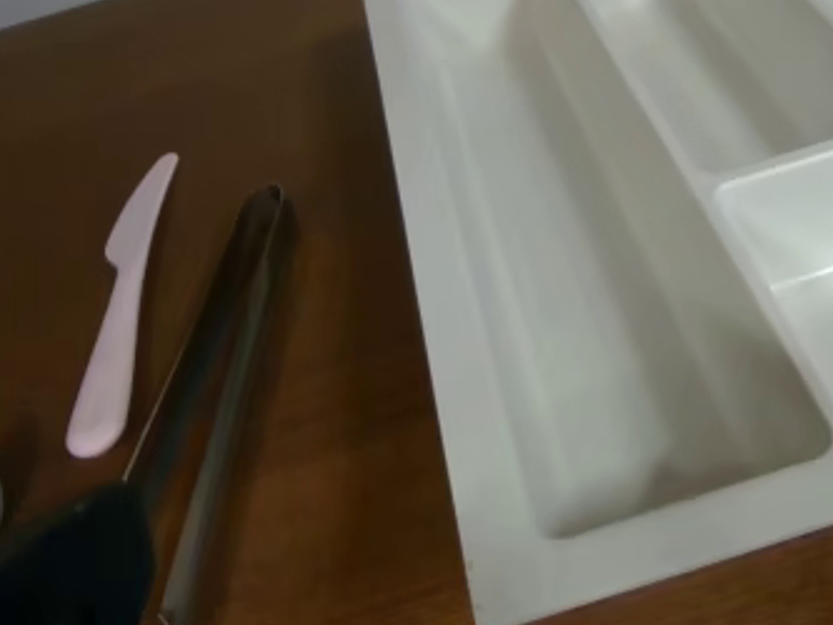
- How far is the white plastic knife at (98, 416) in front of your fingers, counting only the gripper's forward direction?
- Looks like 0.162 m.
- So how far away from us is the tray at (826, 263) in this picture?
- Its depth is about 0.279 m.
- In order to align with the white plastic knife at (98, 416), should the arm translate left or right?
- Looks like left.
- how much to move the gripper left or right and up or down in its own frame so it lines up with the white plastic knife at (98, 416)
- It's 0.159 m to the left and 0.116 m down in the gripper's frame.
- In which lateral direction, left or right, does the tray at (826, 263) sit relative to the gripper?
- Looks like right.
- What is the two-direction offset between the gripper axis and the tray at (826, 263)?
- In the end effector's frame, pointing the fingers straight at the tray at (826, 263) calls for a shift of 0.099 m to the right and 0.060 m down.
